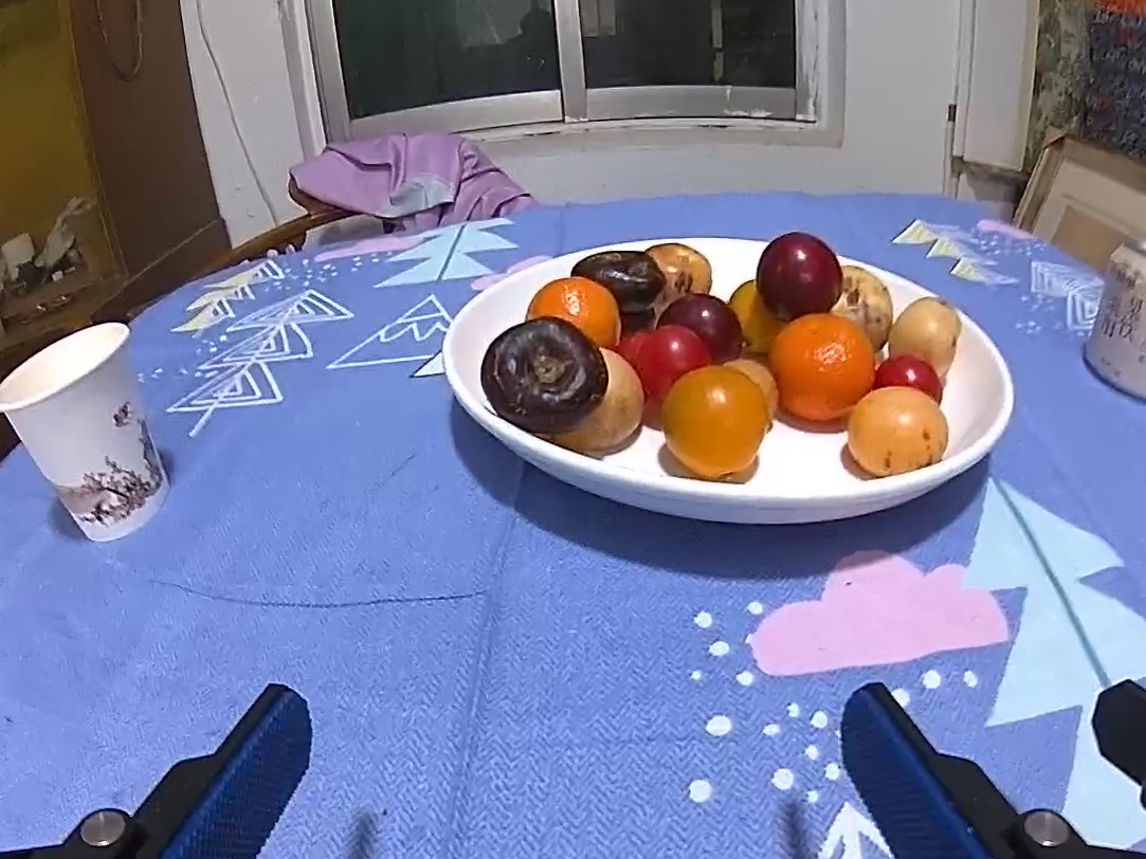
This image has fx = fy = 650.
(1) Tell me how far it is between the blue tablecloth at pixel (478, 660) and the dark brown wrinkled fruit at pixel (544, 373). (Unit: inches)
Solution: Roughly 3.7 inches.
(2) How wide must the gripper open to fit around the dark brown wrinkled fruit, in inches?
Solution: My estimate is 1.7 inches.
(3) Which is at less depth: the white oval plate or the white paper cup?
Solution: That's the white oval plate.
